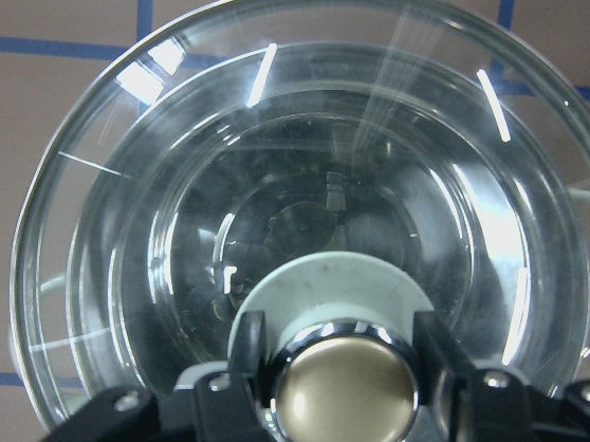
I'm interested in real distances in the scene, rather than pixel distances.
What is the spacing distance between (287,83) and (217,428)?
146 mm

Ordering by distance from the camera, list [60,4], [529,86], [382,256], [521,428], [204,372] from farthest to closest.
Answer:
1. [60,4]
2. [382,256]
3. [529,86]
4. [204,372]
5. [521,428]

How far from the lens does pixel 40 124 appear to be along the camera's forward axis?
333mm

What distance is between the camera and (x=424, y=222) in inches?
8.46

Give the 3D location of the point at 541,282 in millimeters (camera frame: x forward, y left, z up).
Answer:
(205, -104, -26)

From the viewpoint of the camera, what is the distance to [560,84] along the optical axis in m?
0.184

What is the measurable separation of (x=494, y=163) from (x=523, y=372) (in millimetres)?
89

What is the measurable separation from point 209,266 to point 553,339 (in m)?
0.152

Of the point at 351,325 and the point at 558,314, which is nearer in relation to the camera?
the point at 351,325

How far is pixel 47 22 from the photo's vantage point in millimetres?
323

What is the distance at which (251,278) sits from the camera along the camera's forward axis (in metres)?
0.227

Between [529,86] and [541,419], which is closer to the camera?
[541,419]

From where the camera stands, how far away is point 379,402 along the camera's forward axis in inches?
5.19

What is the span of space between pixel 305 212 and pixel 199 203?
0.047 m

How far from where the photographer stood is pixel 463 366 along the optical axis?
11.8 centimetres

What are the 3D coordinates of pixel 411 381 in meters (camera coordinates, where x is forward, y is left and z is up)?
(0.132, -0.031, -0.043)

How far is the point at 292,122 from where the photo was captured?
0.215m

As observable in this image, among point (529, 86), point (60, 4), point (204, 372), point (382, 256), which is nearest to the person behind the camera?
point (204, 372)

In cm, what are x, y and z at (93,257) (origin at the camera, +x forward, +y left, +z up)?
(20.1, 8.1, -1.5)

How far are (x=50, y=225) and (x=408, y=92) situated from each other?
15.1 centimetres

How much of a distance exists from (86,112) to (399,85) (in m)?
0.123

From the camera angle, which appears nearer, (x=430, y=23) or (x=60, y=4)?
(x=430, y=23)

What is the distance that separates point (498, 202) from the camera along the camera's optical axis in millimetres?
204
